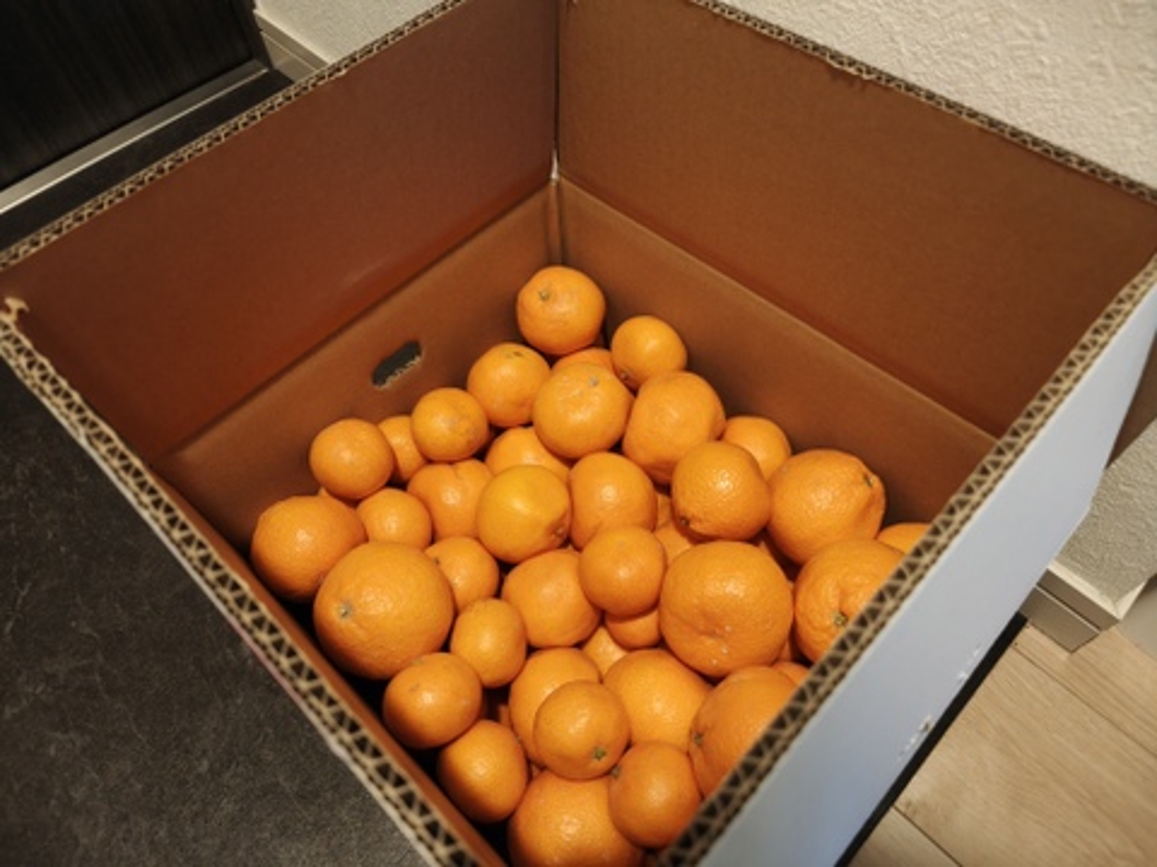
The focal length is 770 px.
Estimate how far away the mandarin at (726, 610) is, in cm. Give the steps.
Endpoints: (720, 541), (720, 678)
Actual size ≈ 8.0 cm
Size in the image = 678 - 541 = 137 px
Depth = focal length * actual size / size in the image = 770 * 8.0 / 137 = 45.0 cm
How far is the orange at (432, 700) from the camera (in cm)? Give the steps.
Endpoints: (382, 700), (484, 700)
Actual size ≈ 5.6 cm
Size in the image = 484 - 382 = 102 px
Depth = focal length * actual size / size in the image = 770 * 5.6 / 102 = 42.3 cm
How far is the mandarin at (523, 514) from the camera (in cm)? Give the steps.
Endpoints: (517, 465), (517, 564)
Actual size ≈ 6.1 cm
Size in the image = 564 - 465 = 99 px
Depth = focal length * actual size / size in the image = 770 * 6.1 / 99 = 47.4 cm
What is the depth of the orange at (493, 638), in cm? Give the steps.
Endpoints: (490, 598), (490, 689)
Actual size ≈ 5.5 cm
Size in the image = 689 - 598 = 91 px
Depth = focal length * actual size / size in the image = 770 * 5.5 / 91 = 46.5 cm
